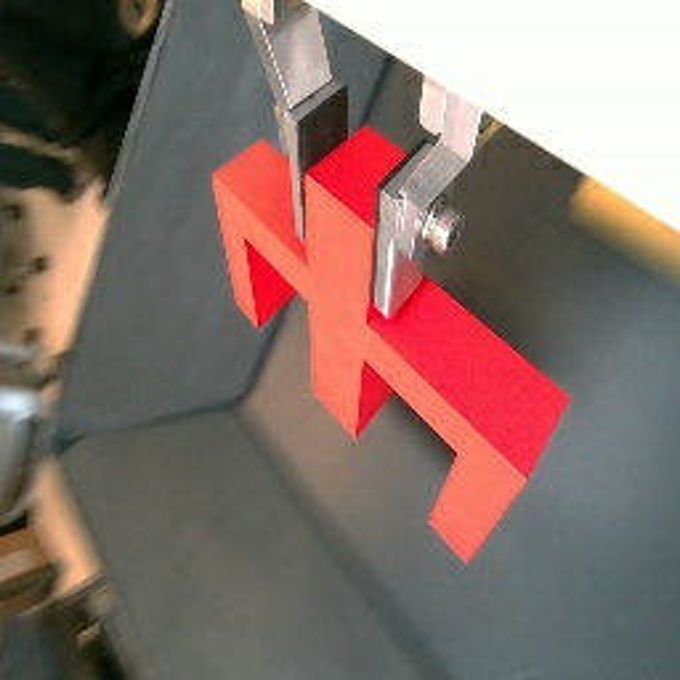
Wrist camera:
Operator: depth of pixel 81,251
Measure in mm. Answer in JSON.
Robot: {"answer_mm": 1883}
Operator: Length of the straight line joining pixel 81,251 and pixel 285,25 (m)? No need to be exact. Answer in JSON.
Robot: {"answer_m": 2.12}
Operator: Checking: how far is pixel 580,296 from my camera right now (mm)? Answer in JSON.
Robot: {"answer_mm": 351}
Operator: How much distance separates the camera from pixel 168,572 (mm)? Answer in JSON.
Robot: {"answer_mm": 444}
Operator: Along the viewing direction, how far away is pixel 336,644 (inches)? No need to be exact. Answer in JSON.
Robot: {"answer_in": 16}
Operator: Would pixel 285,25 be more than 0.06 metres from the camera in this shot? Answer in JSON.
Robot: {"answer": true}
